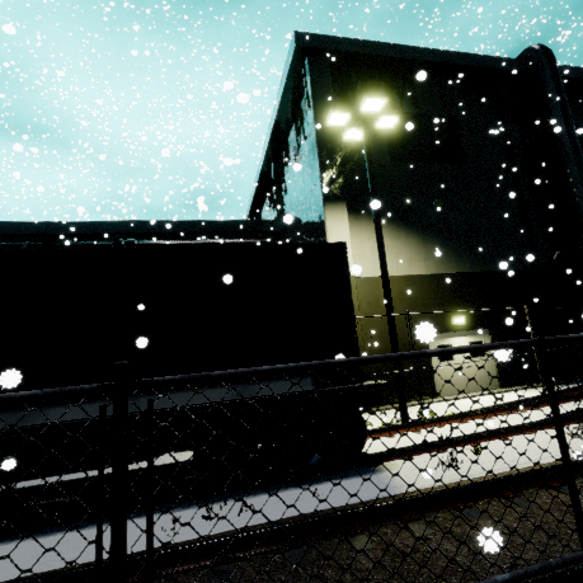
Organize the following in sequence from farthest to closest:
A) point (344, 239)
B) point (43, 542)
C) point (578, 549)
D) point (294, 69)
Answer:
point (294, 69)
point (344, 239)
point (43, 542)
point (578, 549)

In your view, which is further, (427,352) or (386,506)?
(386,506)

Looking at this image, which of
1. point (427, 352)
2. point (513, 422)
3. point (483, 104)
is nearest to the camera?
point (427, 352)

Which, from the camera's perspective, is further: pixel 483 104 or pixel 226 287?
pixel 483 104

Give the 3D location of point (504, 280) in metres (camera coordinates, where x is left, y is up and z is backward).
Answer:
(-9.63, 0.57, -17.66)

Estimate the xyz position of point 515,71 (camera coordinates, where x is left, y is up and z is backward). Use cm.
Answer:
(-932, 918, -1558)

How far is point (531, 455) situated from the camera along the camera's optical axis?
7184 millimetres

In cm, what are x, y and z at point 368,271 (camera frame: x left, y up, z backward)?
(-321, 90, -1643)

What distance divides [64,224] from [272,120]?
12.9 m

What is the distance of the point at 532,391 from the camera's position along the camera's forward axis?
15.5m

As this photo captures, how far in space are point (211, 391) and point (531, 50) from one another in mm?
22738

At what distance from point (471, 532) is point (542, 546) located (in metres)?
0.71

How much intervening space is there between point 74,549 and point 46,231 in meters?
21.3

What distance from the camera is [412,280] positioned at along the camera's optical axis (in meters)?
16.8

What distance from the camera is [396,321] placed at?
1630 cm

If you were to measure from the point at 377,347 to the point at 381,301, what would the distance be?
5.99ft

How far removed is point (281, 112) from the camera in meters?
21.2

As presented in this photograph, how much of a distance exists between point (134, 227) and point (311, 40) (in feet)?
46.3

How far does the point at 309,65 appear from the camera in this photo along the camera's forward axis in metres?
17.0

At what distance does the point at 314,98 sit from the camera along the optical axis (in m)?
16.8

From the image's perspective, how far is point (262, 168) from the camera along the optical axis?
27.6 m

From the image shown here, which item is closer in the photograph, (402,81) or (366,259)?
(366,259)

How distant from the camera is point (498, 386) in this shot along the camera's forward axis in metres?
16.8
